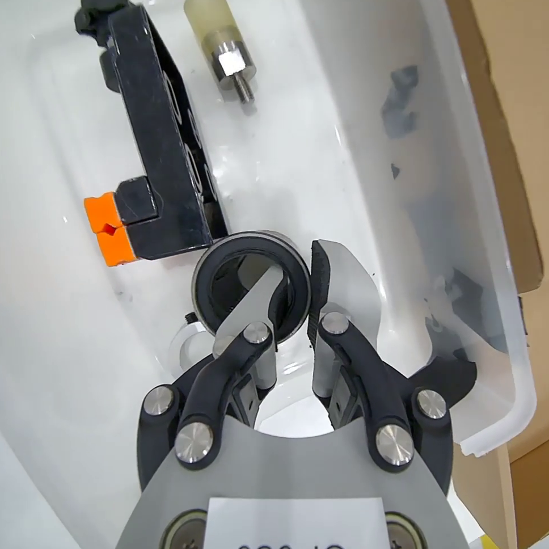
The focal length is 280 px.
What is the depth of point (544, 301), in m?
0.232
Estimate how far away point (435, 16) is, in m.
0.094
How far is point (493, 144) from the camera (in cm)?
9.7
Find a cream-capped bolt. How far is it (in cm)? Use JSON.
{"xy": [220, 38], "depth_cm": 15.0}
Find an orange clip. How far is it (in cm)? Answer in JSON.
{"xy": [154, 152], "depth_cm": 11.4}
